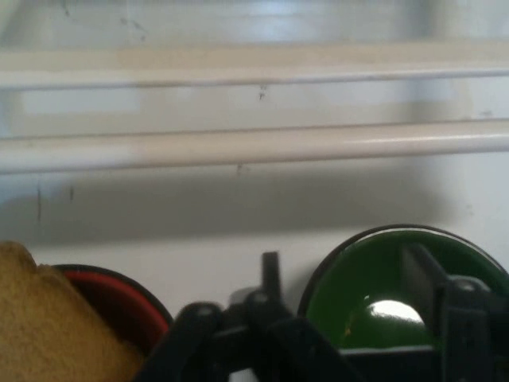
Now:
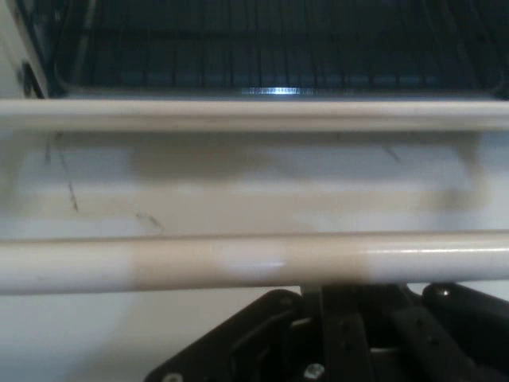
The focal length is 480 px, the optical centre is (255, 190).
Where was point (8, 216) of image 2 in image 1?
[2, 18]
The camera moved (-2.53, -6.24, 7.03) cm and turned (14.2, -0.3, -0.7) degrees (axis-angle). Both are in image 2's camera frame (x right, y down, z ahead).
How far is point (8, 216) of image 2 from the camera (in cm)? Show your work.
Match in image 1: (2, 18)
Lens distortion: small
Corrected for the turn = (2, 18) rotated by (-14.2, 0.3, 0.7) degrees = (20, 141)
Shift in y = 141 − 216 = -75 px
Pixels from centre = 141 − 190 = -49 px
Depth = (focal length × move down − pixels from centre × move ahead) ÷ shift = (480 × (-6.24) − (-49) × 7.03) ÷ (-75) = (-2995.2 − (-344.47)) ÷ (-75) = -2650.73 ÷ (-75) = 35.3 cm
